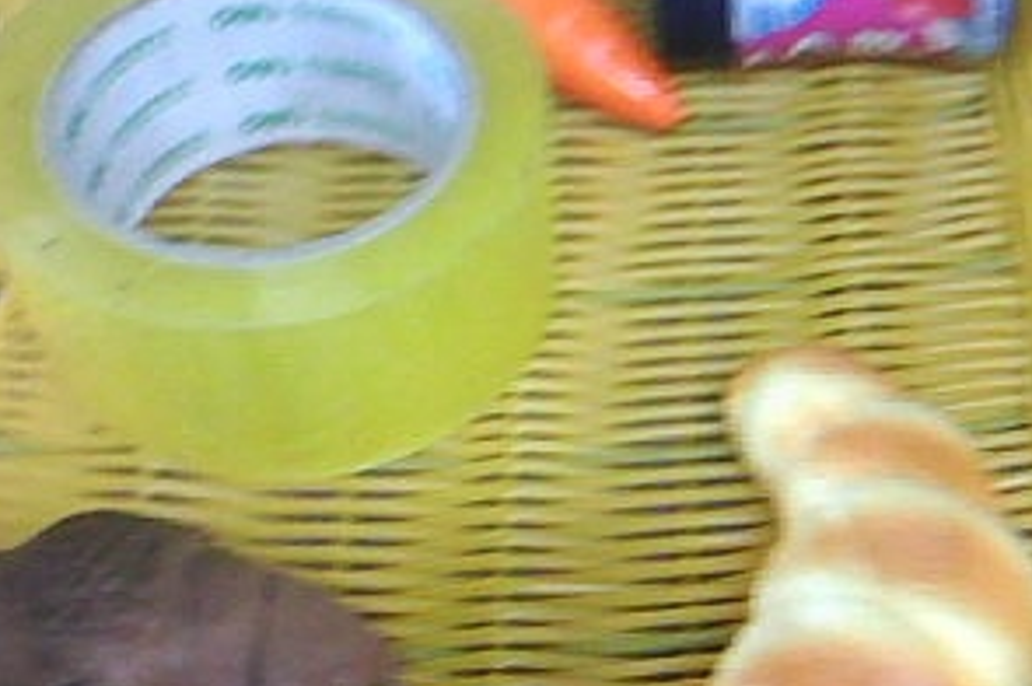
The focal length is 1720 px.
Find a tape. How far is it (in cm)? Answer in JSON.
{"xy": [211, 43], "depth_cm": 36.7}
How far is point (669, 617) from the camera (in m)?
0.320
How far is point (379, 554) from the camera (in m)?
0.331
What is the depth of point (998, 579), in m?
0.279
